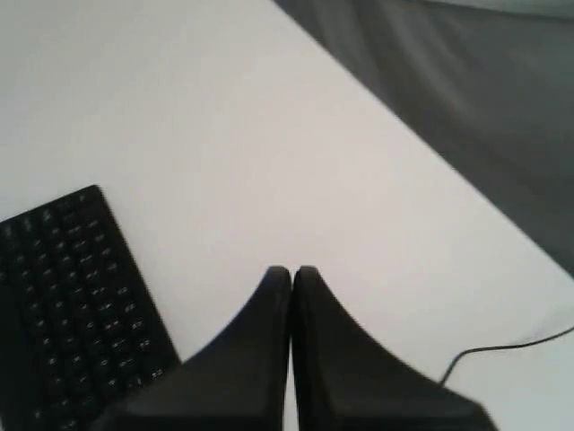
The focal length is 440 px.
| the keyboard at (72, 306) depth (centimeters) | 41 |
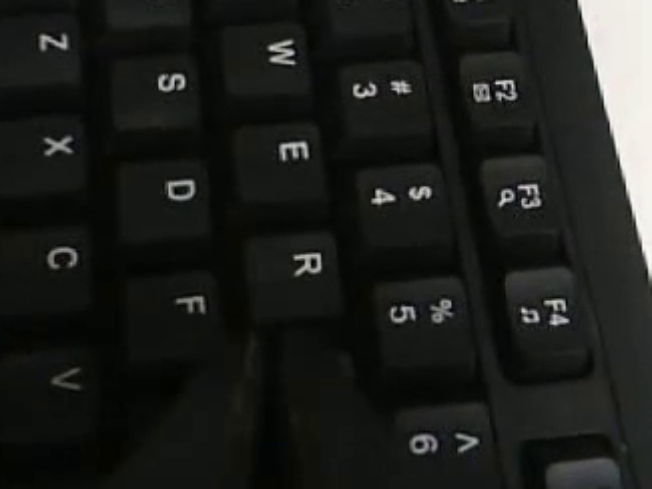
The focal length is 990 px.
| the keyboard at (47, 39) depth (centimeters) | 16 |
